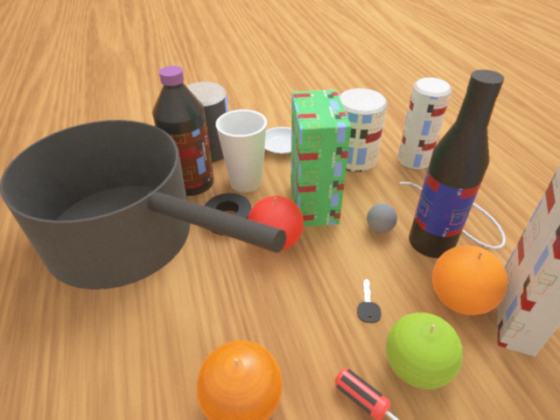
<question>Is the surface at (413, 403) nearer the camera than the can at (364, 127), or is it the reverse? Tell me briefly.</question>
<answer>I'd say the surface at (413, 403).</answer>
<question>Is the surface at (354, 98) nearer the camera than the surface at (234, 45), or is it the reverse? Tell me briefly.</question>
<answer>I'd say the surface at (354, 98).</answer>
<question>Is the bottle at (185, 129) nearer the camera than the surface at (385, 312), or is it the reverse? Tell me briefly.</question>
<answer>I'd say the surface at (385, 312).</answer>
